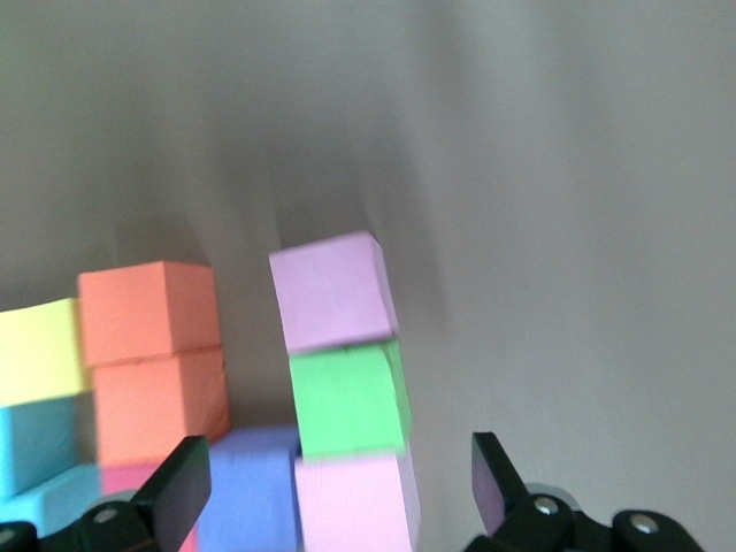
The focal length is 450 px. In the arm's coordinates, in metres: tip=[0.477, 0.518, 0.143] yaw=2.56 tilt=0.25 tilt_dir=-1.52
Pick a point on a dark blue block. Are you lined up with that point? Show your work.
Dark blue block: at (254, 489)
Going straight down, the gripper lands at: (372, 398)
Gap right in the image ≈ -0.069 m
Gap up in the image ≈ -0.052 m
Image right, in the arm's axes = (cos(yaw), sin(yaw)) = (cos(2.56), sin(2.56)) = (-0.836, 0.549)
Image up, in the arm's axes = (-sin(yaw), cos(yaw)) = (-0.549, -0.836)
Move = gap right × image right + gap up × image up = -0.069 × (-0.836, 0.549) + (-0.052) × (-0.549, -0.836) = (0.086, 0.006) m
Target = tip + move = (0.477, 0.518) + (0.086, 0.006) = (0.563, 0.524) m
Length of the move = √(0.086² + 0.006²) = 0.086 m
Lined up (within 0.02 m)? 0.086 ≥ 0.02, so no
